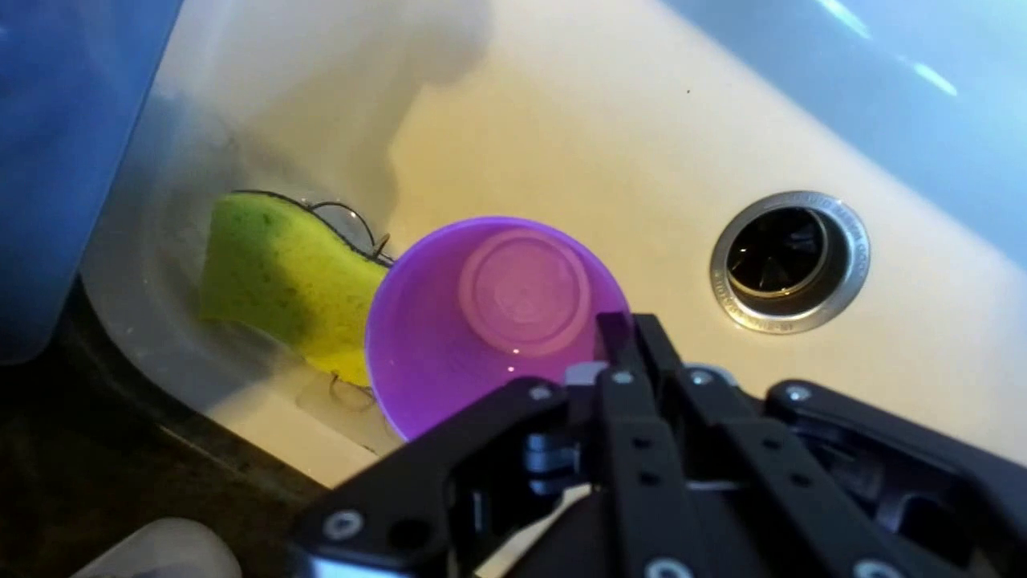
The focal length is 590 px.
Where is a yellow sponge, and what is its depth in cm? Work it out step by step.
Pixel: (290, 283)
Edge pixels: (273, 336), (324, 222)
Apparent span = √((324 − 273)² + (336 − 222)²) = 125 px
Real span ≈ 6.8 cm
Distance = focal length × real span / apparent span = 590 × 6.8 / 125 = 32.1 cm
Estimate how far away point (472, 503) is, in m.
0.10
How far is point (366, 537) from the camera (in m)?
0.08
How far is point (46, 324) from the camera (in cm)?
24.2
